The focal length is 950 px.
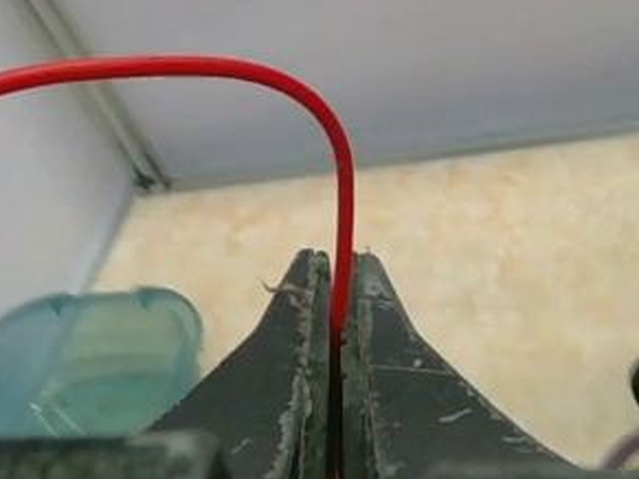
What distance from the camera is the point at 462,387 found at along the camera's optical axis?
9.1 centimetres

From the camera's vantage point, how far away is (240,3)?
96.2 cm

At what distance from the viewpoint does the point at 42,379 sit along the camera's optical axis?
0.932 metres

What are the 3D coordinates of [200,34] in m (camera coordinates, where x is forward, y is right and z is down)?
(1.004, -0.127, -0.220)

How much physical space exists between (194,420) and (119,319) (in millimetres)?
819

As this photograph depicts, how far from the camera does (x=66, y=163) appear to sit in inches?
41.77

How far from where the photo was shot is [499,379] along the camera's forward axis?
75.8 cm

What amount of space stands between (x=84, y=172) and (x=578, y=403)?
62.5 centimetres

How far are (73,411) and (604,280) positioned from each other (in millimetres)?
499

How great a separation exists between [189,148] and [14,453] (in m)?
1.118

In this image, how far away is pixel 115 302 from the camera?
0.871m

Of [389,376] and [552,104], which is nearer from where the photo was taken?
[389,376]

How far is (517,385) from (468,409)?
0.682 m

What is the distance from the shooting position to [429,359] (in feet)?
0.328

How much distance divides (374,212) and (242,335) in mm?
179

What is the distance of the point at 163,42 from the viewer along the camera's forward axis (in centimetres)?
102.6

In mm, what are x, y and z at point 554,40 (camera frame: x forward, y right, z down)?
(911, 230, -195)

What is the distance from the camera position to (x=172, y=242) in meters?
1.036

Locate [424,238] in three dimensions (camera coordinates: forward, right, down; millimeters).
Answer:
(895, 99, -2)
